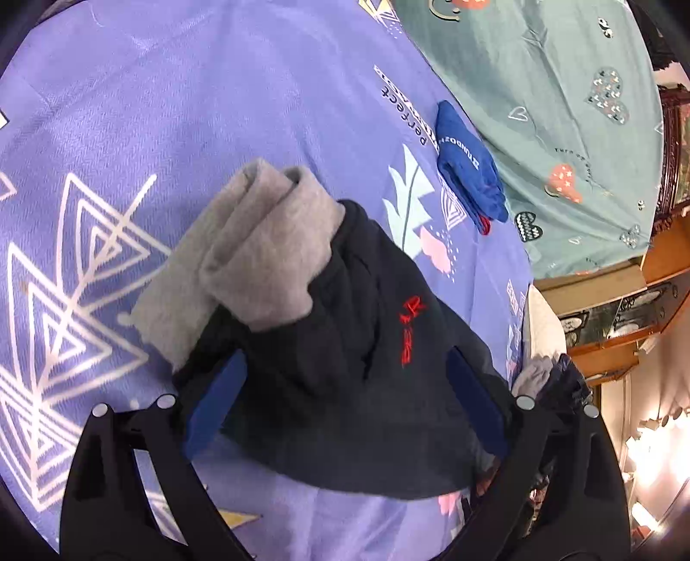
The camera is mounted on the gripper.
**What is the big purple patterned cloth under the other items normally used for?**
Covering a bed

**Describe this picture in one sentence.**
A gripper's two jaws are spread around a black and grey garment with red markings, lying on a purple patterned sheet with a small folded blue cloth item nearby.

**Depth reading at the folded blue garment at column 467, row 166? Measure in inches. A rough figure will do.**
15

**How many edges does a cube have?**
Twelve edges

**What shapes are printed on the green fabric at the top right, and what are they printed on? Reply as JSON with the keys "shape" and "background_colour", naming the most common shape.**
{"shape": "heart", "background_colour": "green"}

